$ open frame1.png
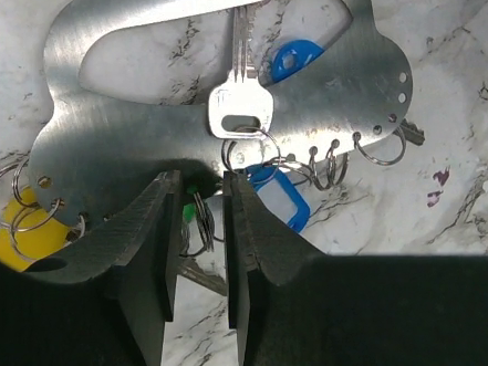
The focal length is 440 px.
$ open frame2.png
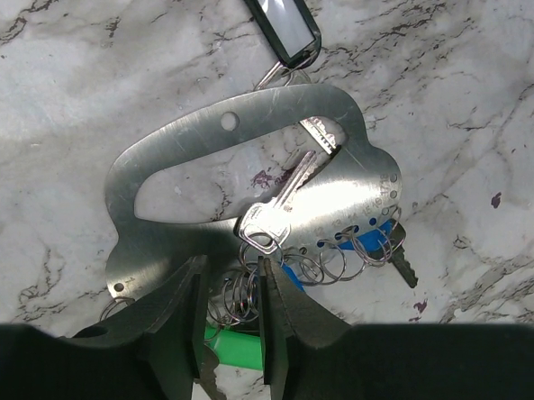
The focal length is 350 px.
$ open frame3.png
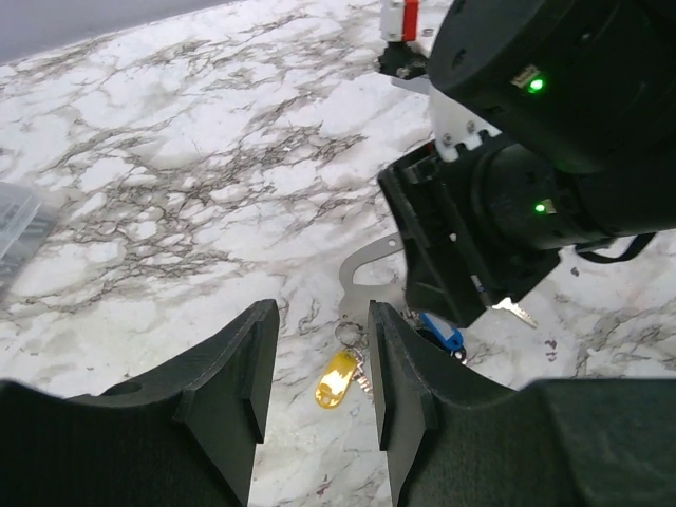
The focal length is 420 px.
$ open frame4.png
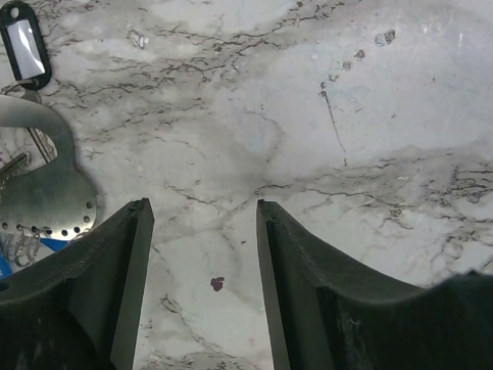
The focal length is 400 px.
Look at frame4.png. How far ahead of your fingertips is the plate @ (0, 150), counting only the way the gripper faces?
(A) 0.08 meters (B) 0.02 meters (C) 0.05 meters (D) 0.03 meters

A

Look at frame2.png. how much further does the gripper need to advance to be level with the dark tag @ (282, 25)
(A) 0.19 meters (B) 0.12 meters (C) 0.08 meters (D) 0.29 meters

C

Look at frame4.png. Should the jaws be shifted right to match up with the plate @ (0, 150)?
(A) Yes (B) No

B

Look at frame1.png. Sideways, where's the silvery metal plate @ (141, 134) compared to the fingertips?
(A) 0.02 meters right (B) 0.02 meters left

B

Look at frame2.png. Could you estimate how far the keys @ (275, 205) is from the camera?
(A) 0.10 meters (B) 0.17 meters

B

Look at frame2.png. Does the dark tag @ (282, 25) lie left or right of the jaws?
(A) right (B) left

A

